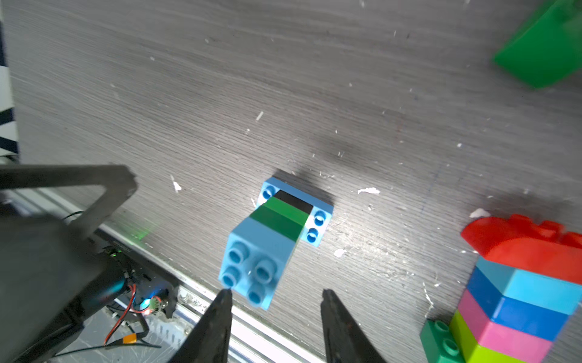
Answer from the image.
After rotating the image 360 degrees, does the blue base brick at [259, 251] appear to the left of the green lego brick at [441, 349]? yes
Of the blue base brick at [259, 251] and the green lego brick at [441, 349], how many sit further left in the photo than the green lego brick at [441, 349]: none or one? one
Measuring distance in pixels from the image's bottom edge, which of the green lego brick at [441, 349] or the blue base brick at [259, 251] is closer? the green lego brick
If a sensor reports each object's distance from the lens in meters, which reading would be lower, the green lego brick at [441, 349] or the blue base brick at [259, 251]? the blue base brick
